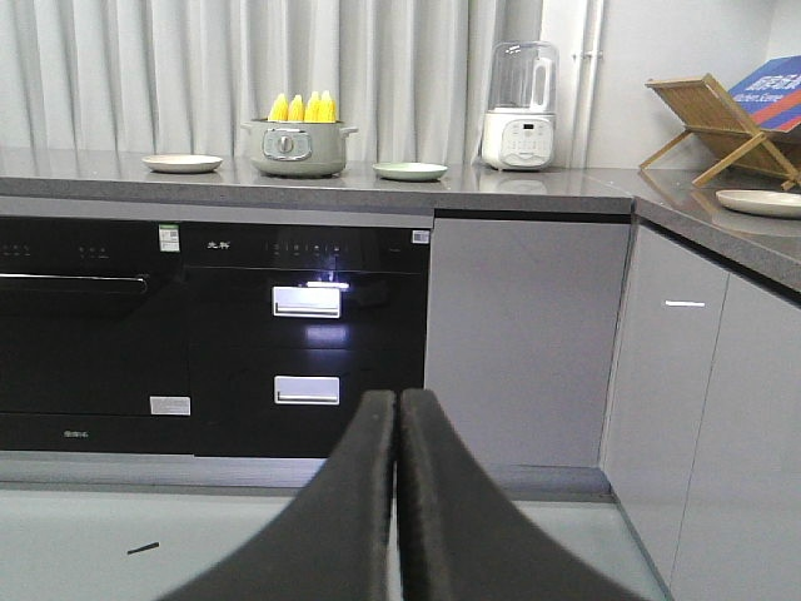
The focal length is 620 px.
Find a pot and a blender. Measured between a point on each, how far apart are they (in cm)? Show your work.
Pot: pixel (302, 149), depth: about 150.1 cm
Blender: pixel (521, 118), depth: about 178.9 cm
Offset across the image: about 60.4 cm
Depth offset = 178.9 - 150.1 = 28.8 cm
Distance = sqrt(offset across the image^2 + depth offset^2) = sqrt(60.4^2 + 28.8^2) = 66.9 cm
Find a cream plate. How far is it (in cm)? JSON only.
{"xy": [165, 163], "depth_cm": 153.8}
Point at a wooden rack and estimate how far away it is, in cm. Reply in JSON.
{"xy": [702, 103], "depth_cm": 164.7}
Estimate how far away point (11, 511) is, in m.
1.57
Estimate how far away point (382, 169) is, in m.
1.59
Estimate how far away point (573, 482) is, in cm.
163.8
